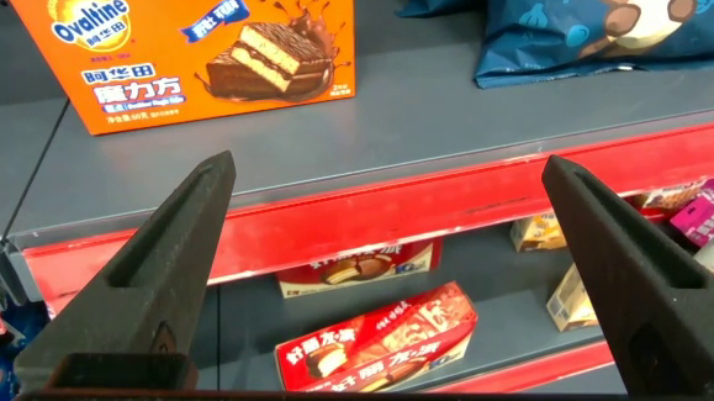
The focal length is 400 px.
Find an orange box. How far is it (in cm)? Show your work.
Position in the image: (180, 43)
Endpoints: (37, 46), (354, 46)
Apparent size = 354 - 37 = 317 px
Physical size ≈ 18.2 cm
Depth = focal length * physical size / apparent size = 400 * 18.2 / 317 = 23.0 cm
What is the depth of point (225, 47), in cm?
24.7
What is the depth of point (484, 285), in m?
0.664
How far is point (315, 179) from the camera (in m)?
0.232
